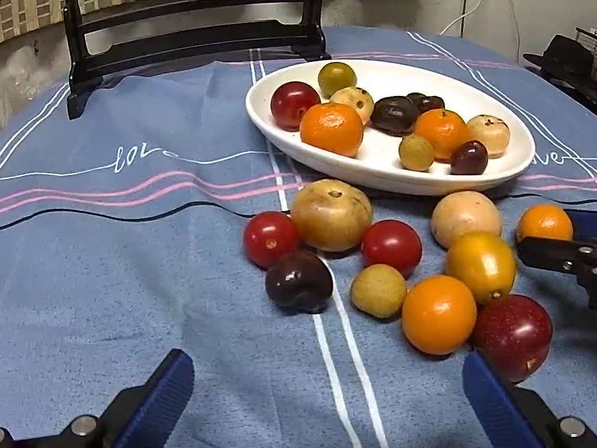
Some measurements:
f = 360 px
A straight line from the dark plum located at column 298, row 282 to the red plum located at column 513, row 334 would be 100 mm long.
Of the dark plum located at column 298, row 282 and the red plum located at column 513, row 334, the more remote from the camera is the dark plum.
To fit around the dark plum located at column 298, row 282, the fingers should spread 32 mm.
